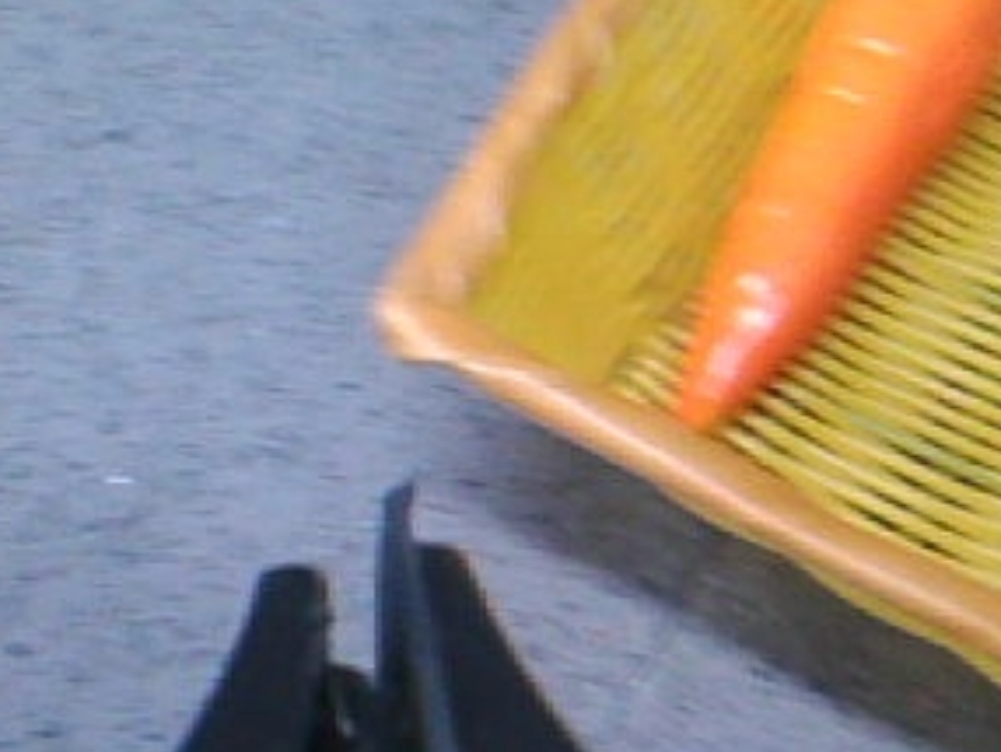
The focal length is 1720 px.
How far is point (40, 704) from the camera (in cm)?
32.0
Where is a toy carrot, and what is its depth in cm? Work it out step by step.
Pixel: (901, 54)
Opposite edges: (816, 21), (971, 111)
Size in pixels = √((971 − 816)² + (111 − 21)²) = 179 px
Actual size ≈ 3.8 cm
Distance from the camera = focal length × actual size / size in pixels = 1720 × 3.8 / 179 = 36.5 cm
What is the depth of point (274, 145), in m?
0.402
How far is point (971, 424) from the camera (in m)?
0.351
